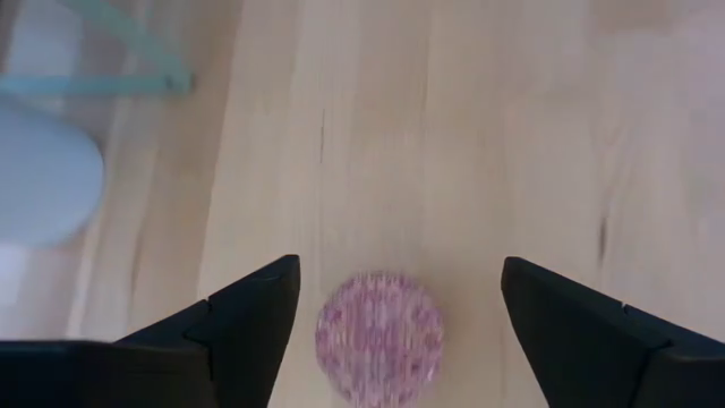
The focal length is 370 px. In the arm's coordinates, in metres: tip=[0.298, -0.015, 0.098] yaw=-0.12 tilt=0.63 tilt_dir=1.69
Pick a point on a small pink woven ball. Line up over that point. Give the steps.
Small pink woven ball: pixel (381, 302)
Spot straight below the gripper: (414, 287)
Offset right in the picture ≈ -0.016 m
Offset up in the picture ≈ -0.008 m
Picture right, in the arm's axes = (cos(yaw), sin(yaw)) = (cos(-0.12), sin(-0.12)) = (0.993, -0.120)
Picture up, in the arm's axes = (-sin(yaw), cos(yaw)) = (0.120, 0.993)
Move = offset right · picture right + offset up · picture up = -0.016 · (0.993, -0.120) + (-0.008) · (0.120, 0.993) = (-0.017, -0.006) m
Goal = tip + move = (0.298, -0.015) + (-0.017, -0.006) = (0.281, -0.021) m
Length of the move = √((-0.017)² + (-0.006)²) = 0.018 m
Lined up already (within 0.02 m)? 0.018 < 0.02, so yes
